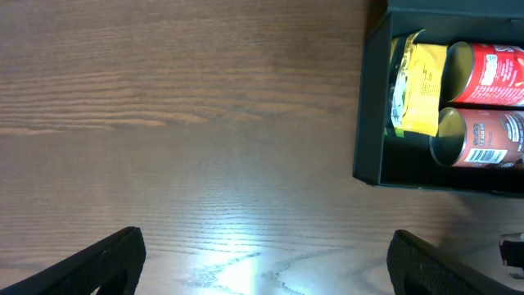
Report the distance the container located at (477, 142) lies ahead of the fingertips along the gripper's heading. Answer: Roughly 17.9 cm.
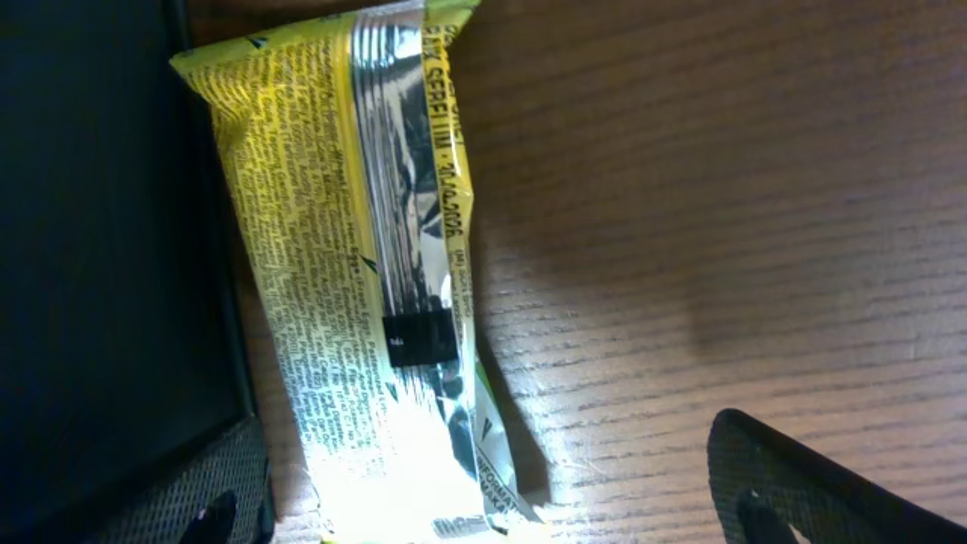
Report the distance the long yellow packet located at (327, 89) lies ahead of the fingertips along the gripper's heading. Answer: Roughly 1.8 cm.
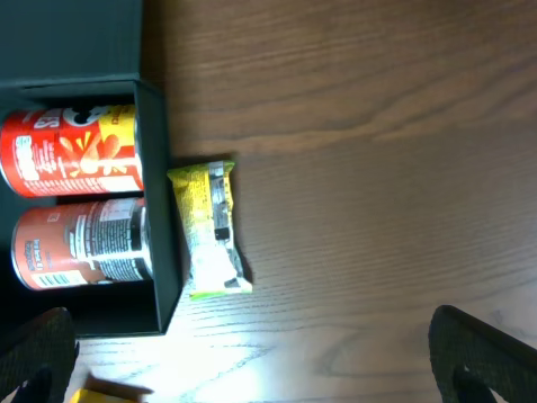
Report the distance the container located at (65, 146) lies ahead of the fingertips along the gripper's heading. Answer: Roughly 17.4 cm.
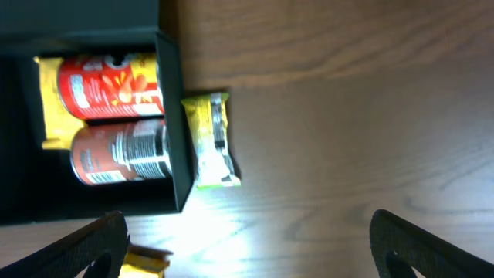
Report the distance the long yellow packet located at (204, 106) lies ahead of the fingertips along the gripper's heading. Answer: Roughly 21.5 cm.
